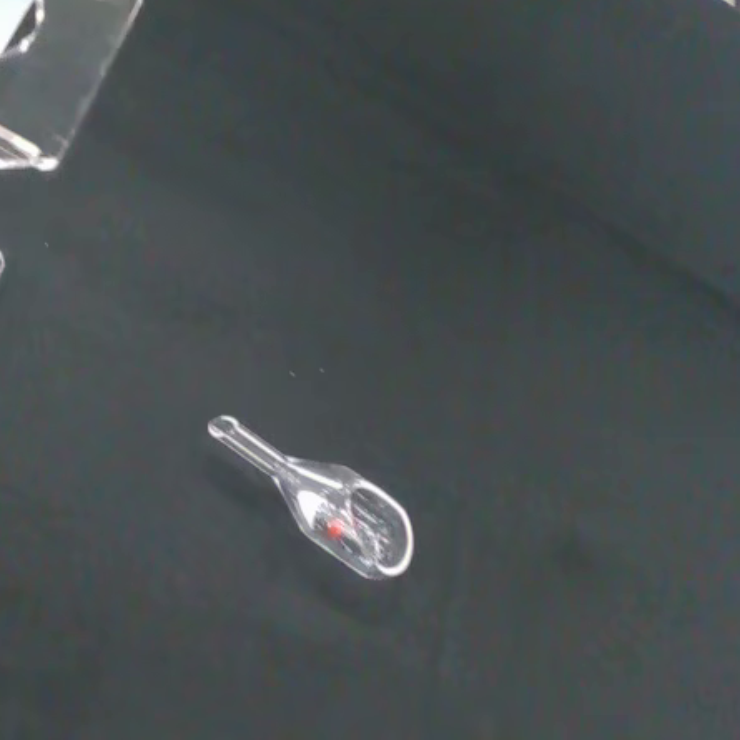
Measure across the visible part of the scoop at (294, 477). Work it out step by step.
True size ≈ 11.1 cm
Opposite edges: (213, 419), (412, 561)
Size in the image = sqrt((412 - 213)^2 + (561 - 419)^2) = 244 px
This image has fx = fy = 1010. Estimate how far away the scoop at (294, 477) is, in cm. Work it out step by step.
Depth = focal length * true size / size in the image = 1010 * 11.1 / 244 = 45.9 cm
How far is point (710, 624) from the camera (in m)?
0.555
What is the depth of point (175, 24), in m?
0.552
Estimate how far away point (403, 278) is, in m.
0.553
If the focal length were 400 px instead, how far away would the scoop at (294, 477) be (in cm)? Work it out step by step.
Depth = focal length * true size / size in the image = 400 * 11.1 / 244 = 18.2 cm
